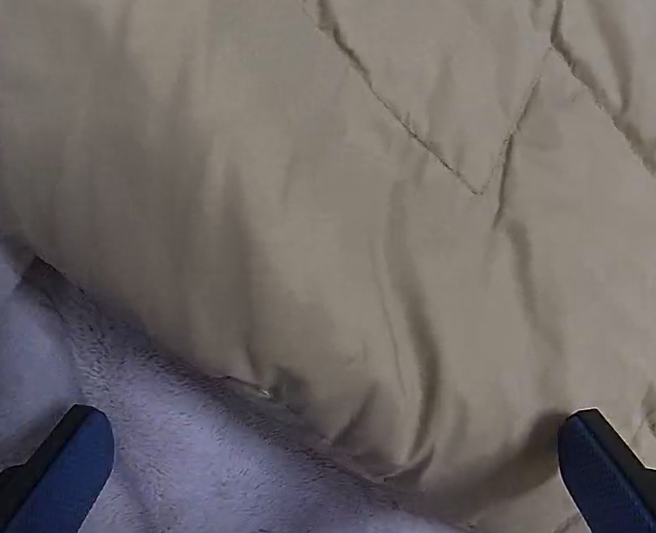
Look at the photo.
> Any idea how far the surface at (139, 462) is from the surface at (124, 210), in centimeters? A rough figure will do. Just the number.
5
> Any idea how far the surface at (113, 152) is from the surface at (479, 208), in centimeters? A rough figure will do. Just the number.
8
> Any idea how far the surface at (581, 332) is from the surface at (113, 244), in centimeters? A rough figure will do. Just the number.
11
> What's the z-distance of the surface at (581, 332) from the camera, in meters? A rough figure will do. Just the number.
0.12
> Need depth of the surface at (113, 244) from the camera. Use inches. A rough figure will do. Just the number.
3
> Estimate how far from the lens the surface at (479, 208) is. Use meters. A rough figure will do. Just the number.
0.12
